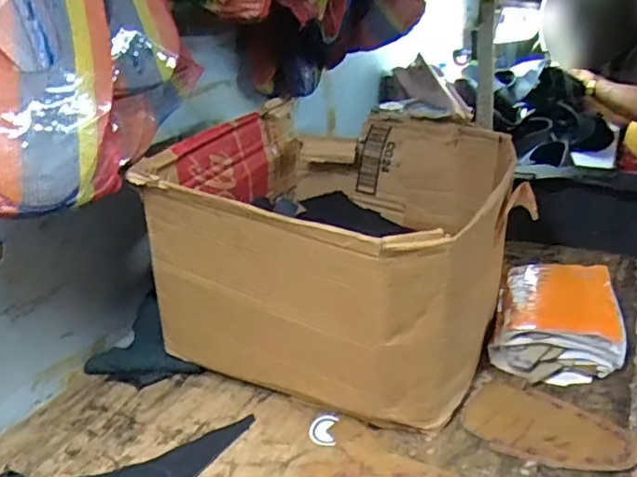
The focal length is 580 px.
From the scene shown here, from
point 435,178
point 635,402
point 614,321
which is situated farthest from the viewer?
point 435,178

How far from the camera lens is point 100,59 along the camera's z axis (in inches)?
21.14

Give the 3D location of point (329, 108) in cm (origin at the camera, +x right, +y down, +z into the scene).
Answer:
(2.3, -26.6, 119.7)

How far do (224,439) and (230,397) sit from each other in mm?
65

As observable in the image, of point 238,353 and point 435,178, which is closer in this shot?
point 238,353

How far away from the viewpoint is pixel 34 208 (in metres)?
0.49

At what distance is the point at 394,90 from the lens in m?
1.52

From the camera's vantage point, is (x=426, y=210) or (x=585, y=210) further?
(x=585, y=210)

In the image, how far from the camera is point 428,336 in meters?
0.52

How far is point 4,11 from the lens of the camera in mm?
488

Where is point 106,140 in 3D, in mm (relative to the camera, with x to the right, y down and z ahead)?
(-198, -92, 556)

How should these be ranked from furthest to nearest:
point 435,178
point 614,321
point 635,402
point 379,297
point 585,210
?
1. point 585,210
2. point 435,178
3. point 614,321
4. point 635,402
5. point 379,297

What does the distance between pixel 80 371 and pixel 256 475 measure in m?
0.31

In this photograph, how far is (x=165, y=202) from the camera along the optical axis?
23.32 inches

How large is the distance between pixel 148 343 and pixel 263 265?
0.960 feet

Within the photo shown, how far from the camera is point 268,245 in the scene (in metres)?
0.54

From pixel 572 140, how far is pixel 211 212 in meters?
1.29

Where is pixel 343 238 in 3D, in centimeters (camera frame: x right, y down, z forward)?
(2.1, 0.0, 48.8)

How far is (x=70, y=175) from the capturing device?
50.8 centimetres

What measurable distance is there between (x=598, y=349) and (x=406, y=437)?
23.6 cm

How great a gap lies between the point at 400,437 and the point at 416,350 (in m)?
0.11

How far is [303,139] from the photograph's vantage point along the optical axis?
0.86 m

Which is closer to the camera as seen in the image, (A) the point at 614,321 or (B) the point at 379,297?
(B) the point at 379,297
